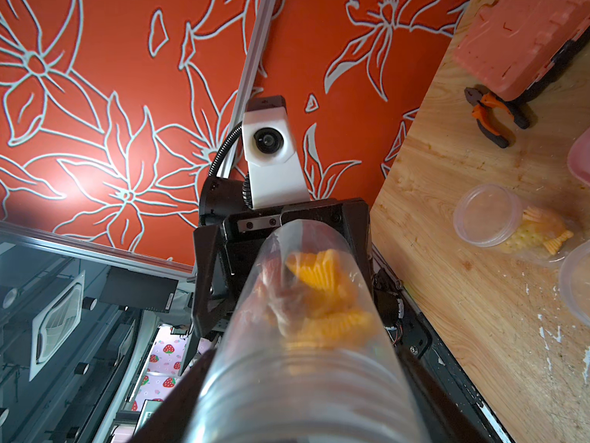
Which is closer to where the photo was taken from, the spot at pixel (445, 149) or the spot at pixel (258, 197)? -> the spot at pixel (258, 197)
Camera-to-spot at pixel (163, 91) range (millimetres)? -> ~613mm
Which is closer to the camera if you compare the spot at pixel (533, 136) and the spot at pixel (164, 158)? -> the spot at pixel (533, 136)
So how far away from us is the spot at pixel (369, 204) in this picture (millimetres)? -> ~788mm
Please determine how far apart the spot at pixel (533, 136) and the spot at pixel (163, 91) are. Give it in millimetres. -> ~720mm
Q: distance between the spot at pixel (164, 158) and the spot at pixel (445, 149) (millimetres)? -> ~659mm
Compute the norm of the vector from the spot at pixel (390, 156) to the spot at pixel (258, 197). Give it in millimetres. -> ~601mm
